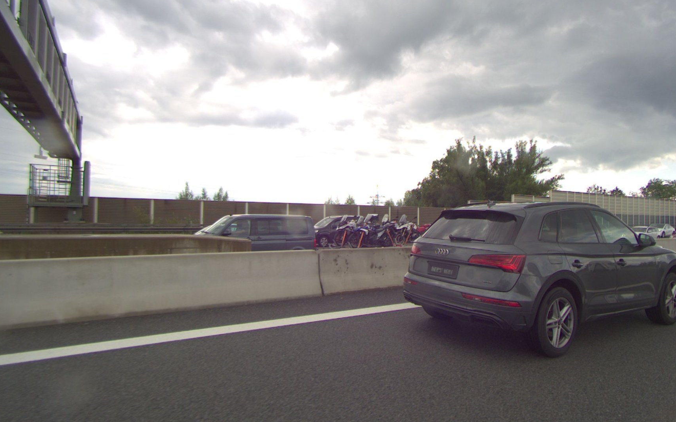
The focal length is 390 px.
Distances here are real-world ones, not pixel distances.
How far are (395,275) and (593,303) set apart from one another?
313 centimetres

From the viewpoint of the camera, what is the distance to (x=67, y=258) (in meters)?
6.39

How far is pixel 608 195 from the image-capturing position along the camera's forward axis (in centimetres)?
6487

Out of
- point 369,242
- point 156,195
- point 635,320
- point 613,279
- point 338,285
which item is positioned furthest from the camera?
point 156,195

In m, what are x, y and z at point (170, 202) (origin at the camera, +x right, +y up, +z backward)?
(-14.33, 0.68, -33.28)

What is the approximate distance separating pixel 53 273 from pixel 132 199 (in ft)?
97.8

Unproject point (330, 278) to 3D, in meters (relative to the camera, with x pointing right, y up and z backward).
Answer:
(-0.05, -0.49, -2.92)

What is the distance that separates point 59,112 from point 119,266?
15843 millimetres

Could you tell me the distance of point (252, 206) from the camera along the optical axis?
36550mm

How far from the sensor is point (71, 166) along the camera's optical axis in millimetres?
27821

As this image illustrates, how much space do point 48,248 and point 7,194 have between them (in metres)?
28.9

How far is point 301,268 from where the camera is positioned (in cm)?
315

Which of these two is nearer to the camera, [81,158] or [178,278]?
[178,278]

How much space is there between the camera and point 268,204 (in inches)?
1464

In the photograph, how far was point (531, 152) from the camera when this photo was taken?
253ft

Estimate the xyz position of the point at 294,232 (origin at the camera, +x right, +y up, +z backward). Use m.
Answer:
(-1.62, -0.77, -14.29)

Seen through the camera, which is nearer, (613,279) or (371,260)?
(371,260)

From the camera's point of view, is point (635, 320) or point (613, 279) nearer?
point (613, 279)

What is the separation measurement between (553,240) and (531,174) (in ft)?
273

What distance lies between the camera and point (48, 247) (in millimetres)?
6227

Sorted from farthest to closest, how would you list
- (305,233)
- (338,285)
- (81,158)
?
1. (81,158)
2. (305,233)
3. (338,285)

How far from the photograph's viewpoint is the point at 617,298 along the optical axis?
4.92m

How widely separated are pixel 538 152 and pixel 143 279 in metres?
83.7
